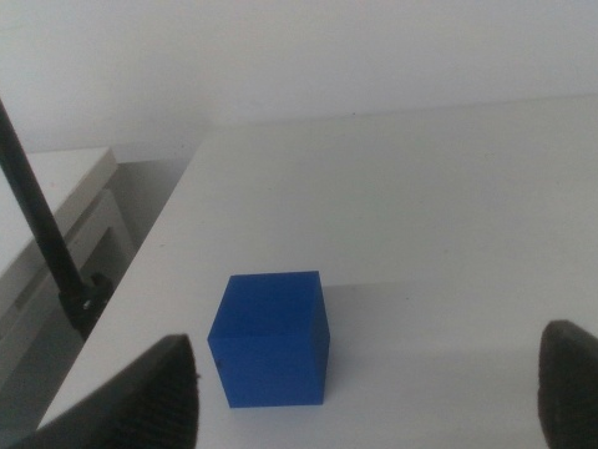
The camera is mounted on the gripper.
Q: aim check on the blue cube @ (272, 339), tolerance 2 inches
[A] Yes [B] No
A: B
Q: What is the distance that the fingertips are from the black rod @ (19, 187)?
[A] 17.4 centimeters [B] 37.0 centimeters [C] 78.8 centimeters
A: B
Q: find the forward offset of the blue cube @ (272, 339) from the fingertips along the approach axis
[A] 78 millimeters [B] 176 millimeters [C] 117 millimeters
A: C
